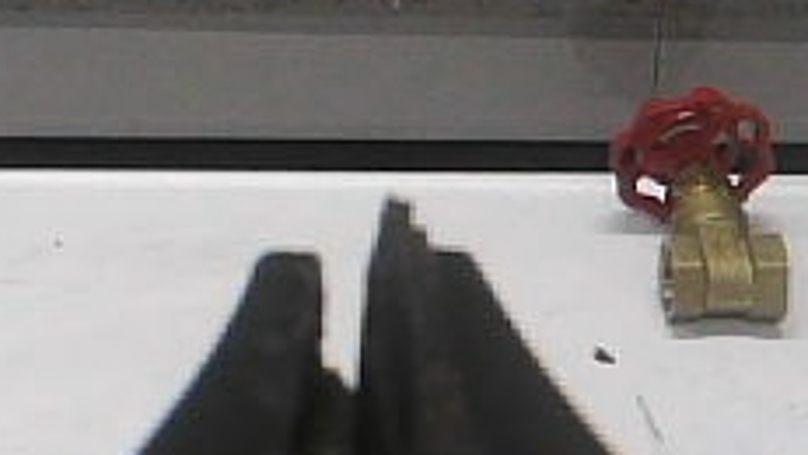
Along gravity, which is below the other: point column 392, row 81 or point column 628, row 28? point column 392, row 81
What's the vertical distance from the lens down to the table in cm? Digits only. 26.6
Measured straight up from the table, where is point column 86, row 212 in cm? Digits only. 0.0
